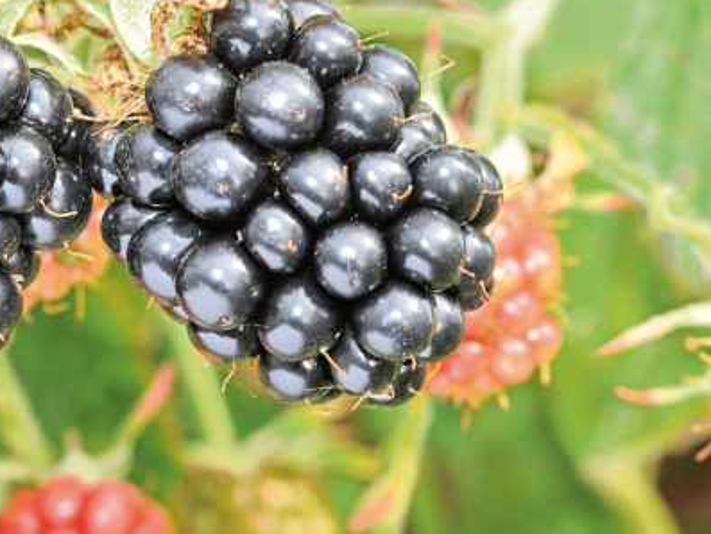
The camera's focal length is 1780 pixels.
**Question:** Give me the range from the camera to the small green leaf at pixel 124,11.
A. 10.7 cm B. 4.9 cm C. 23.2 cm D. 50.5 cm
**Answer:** A

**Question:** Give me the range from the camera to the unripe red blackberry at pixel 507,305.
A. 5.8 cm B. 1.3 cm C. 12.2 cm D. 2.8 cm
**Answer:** C

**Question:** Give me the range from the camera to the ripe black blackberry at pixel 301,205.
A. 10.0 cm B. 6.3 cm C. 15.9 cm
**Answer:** A

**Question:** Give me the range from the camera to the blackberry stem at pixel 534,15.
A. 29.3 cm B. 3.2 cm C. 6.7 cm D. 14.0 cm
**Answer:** D

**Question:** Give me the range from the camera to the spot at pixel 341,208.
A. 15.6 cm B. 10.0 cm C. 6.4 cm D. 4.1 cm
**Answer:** B

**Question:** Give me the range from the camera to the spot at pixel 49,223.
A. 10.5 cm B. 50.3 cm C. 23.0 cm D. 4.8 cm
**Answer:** A

